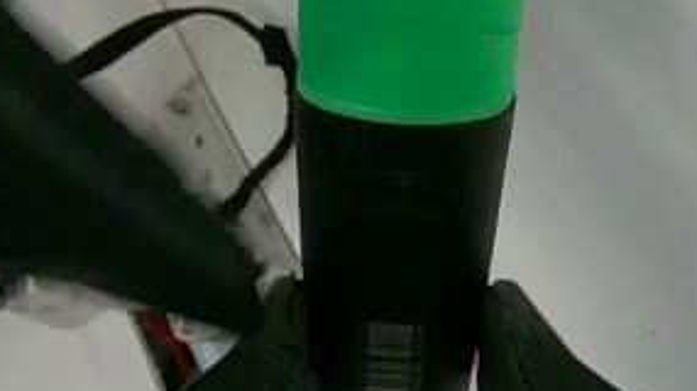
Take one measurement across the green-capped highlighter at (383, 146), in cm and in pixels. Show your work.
Real size ≈ 2.6 cm
Edge pixels: (299, 146), (507, 146)
Size in pixels = 507 − 299 = 208 px
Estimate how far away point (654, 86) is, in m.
0.405
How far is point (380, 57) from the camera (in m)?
0.111
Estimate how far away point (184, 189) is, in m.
0.108
